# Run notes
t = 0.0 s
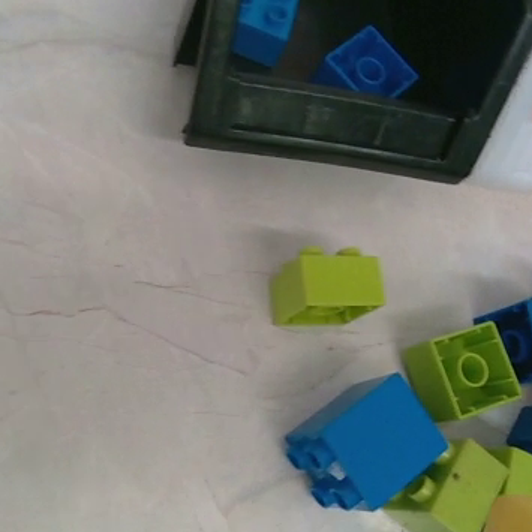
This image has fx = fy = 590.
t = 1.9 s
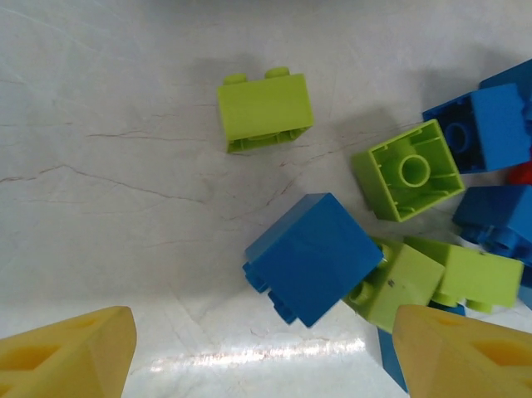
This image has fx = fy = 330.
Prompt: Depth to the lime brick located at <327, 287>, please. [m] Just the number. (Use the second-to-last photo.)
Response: 0.210

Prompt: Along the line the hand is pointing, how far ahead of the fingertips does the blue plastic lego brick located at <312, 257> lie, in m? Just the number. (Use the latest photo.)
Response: 0.027

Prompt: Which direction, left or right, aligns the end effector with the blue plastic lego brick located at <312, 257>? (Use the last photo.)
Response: right

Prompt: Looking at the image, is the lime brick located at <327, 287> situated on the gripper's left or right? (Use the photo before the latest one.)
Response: right

